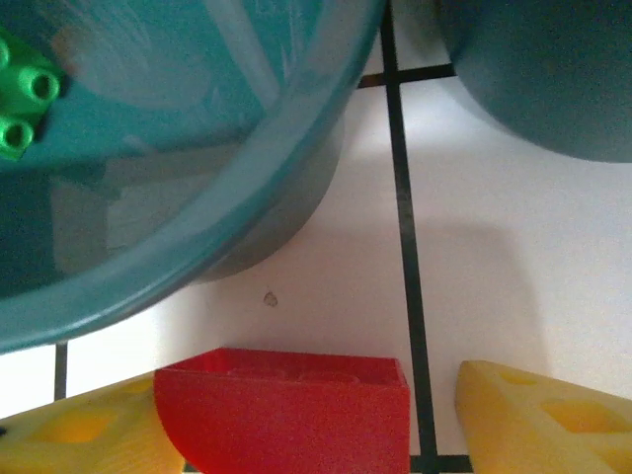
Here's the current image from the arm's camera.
Q: Scanning the gripper left-to-right across the camera view, does it line up with the green brick at (30, 78) before or after crossing where it is now?
A: Before.
Q: If the green brick at (30, 78) were removed, would the number of items to the left of the gripper, from the camera's view, go down?
A: Yes.
